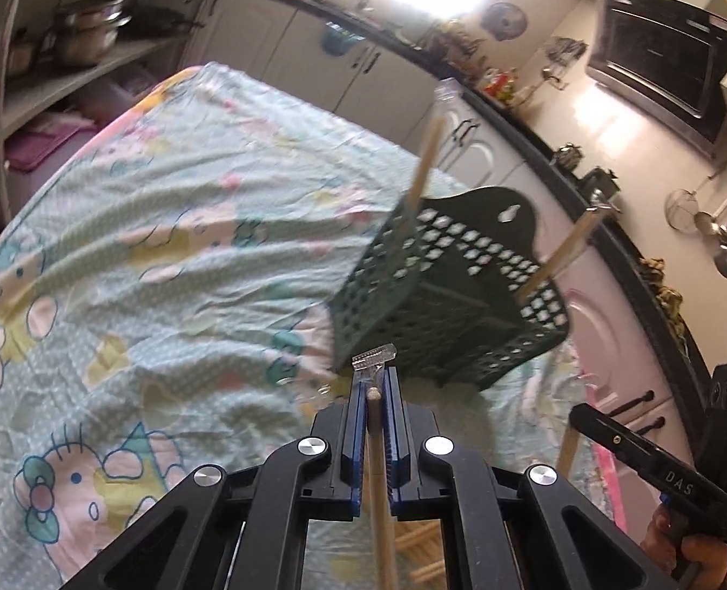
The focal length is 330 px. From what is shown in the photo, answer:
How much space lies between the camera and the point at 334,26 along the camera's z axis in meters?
1.082

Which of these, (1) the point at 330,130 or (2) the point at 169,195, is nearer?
(2) the point at 169,195

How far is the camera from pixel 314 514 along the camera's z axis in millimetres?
65

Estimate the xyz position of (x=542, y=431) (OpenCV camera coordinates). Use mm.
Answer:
(211, 160, 329)

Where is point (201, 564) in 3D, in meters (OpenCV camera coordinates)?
(-0.031, 0.050, 0.041)

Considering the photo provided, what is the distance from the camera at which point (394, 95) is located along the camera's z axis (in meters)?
1.437

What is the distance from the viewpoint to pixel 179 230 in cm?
23.9

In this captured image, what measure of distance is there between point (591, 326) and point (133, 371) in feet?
2.466

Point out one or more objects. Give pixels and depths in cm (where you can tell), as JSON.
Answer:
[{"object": "dark green perforated utensil holder", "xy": [450, 290]}, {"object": "Hello Kitty cloth", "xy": [126, 241], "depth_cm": 20.5}]

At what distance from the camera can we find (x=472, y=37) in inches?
60.92

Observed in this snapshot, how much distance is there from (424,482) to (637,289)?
0.666m

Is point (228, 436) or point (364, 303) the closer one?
point (228, 436)

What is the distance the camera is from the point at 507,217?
0.784 feet

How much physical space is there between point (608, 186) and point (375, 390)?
4.518ft

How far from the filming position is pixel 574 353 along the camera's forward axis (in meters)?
0.484

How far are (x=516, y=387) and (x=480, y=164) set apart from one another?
951 mm

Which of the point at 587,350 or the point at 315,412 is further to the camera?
the point at 587,350

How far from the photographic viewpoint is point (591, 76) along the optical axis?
3.747 ft
